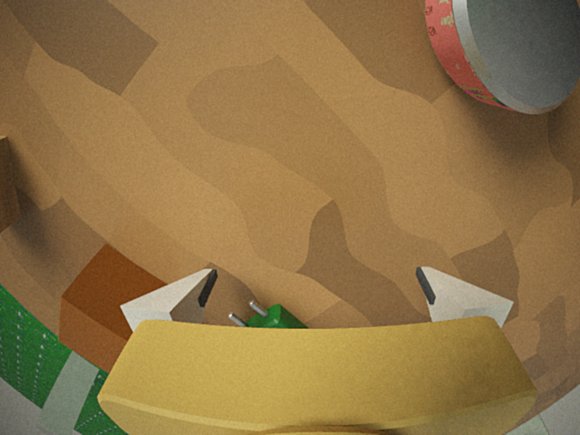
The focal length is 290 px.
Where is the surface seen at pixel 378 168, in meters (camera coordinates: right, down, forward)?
(0.044, -0.025, 0.140)

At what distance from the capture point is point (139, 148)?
0.448ft

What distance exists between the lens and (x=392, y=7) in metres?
0.102

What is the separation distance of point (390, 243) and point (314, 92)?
93 millimetres

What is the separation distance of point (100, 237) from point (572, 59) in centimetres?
28.4

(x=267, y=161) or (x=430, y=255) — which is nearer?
(x=267, y=161)

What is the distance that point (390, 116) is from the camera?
12.7 cm

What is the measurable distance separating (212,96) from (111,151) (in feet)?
0.220

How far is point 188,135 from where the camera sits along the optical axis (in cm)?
13.4

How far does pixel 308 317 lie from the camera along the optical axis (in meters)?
0.189

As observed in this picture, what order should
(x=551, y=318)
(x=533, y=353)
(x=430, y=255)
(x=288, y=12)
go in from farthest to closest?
(x=533, y=353), (x=551, y=318), (x=430, y=255), (x=288, y=12)

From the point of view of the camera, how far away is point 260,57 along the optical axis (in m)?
0.117

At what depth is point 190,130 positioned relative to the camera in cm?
13.3

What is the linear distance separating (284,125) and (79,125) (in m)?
0.118

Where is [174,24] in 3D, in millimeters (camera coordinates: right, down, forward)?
(-56, -90, 108)

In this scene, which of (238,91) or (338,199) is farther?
(338,199)

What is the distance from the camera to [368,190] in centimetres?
14.5
